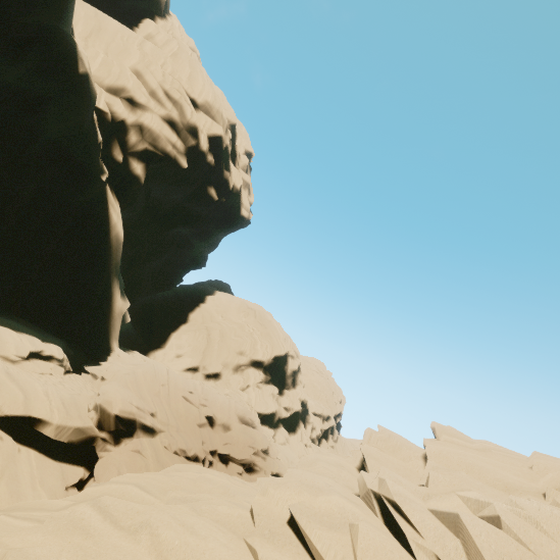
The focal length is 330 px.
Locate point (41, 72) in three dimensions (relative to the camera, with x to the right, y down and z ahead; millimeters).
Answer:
(-10959, -9522, 15347)

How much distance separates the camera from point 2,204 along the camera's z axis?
54.4 ft

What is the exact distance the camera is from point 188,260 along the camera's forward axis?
4213cm

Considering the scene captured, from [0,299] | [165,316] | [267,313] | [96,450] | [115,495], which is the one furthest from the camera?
[267,313]

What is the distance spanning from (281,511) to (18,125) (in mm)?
20054

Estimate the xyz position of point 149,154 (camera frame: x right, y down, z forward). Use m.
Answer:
(-10.05, -9.68, 25.51)

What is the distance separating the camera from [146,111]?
24.8m

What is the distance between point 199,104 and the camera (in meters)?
32.6

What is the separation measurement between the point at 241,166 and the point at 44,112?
1251 inches

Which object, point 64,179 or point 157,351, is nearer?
point 64,179

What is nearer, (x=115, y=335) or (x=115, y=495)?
(x=115, y=495)

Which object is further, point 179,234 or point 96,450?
point 179,234

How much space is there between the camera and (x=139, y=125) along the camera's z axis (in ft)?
79.3

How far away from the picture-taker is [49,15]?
15.0m

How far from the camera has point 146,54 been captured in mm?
26980

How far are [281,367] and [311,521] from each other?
3234 cm

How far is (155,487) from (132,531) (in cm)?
305

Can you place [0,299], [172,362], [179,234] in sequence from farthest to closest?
1. [179,234]
2. [172,362]
3. [0,299]

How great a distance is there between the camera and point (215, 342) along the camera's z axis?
30.0 meters

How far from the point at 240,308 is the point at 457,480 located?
32.6m

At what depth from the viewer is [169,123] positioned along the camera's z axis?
27.1 meters

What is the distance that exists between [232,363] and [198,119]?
2321cm

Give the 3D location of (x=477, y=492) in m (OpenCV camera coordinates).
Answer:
(2.90, 3.11, 4.70)
